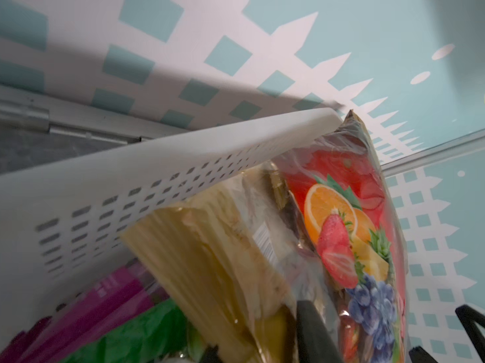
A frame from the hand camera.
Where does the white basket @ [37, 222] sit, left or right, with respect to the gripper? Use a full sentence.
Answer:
To reach the white basket, the hand has to go left.
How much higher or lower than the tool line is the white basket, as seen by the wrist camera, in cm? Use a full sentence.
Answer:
In the wrist view, the vertical jog that puts the tool tip in line with the white basket is 4.3 centimetres up.
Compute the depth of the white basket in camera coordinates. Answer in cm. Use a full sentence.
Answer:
The distance from the camera to the white basket is 8.0 centimetres.
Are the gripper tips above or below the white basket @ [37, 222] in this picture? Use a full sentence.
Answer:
In the picture, the gripper tips are below the white basket @ [37, 222].
